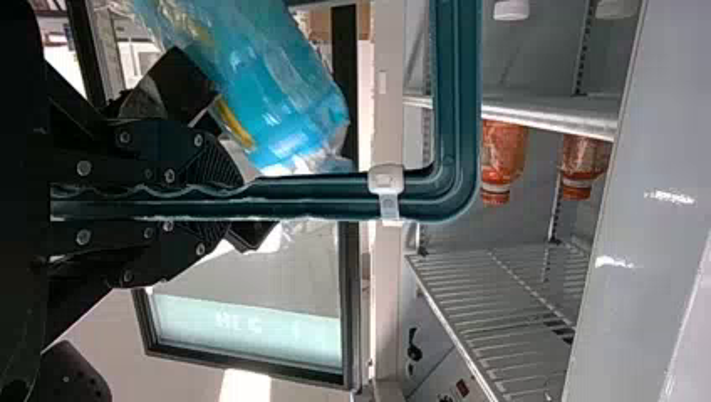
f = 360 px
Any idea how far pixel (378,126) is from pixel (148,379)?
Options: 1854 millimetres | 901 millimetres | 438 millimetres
1854 millimetres
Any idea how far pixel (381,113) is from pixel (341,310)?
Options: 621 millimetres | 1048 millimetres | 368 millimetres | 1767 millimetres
368 millimetres
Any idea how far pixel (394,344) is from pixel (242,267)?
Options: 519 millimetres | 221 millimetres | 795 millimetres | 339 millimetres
339 millimetres
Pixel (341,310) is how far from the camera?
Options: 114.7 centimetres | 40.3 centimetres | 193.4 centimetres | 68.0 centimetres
68.0 centimetres
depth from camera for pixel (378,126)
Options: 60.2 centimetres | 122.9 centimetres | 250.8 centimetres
60.2 centimetres
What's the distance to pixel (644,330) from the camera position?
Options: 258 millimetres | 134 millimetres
134 millimetres
